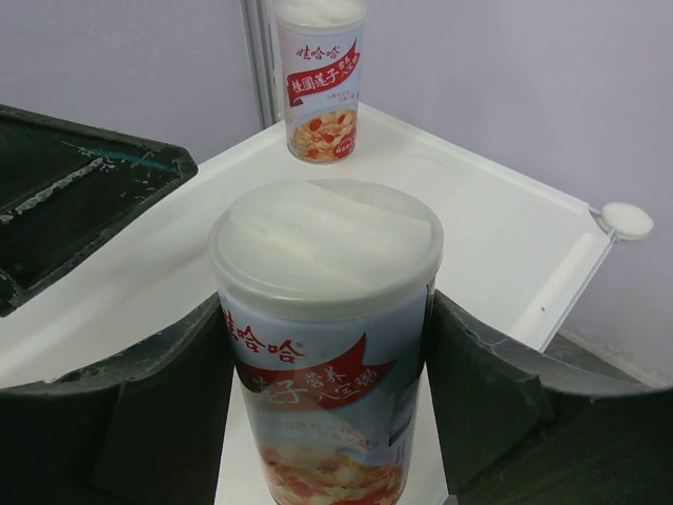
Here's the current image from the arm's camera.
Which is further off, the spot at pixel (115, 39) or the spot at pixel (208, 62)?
The spot at pixel (208, 62)
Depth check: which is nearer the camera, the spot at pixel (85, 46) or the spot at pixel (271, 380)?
The spot at pixel (271, 380)
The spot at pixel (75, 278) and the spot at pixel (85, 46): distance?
Approximately 403 millimetres
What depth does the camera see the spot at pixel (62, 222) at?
Approximately 142 millimetres
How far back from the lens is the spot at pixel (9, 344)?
Approximately 244 millimetres
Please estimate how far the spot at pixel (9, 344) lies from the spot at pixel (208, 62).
Approximately 561 millimetres
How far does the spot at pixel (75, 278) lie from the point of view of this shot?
Approximately 278 millimetres
